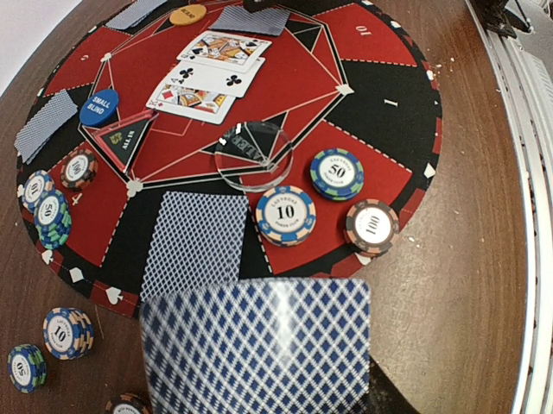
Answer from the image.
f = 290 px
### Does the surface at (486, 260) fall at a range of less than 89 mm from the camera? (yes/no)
No

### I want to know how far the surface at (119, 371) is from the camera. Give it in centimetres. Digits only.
17.0

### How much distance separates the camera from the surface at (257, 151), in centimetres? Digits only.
22.1

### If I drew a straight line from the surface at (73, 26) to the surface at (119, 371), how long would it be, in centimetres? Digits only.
51.0

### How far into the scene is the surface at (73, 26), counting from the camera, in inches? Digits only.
12.7

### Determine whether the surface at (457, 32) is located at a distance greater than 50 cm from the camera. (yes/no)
No

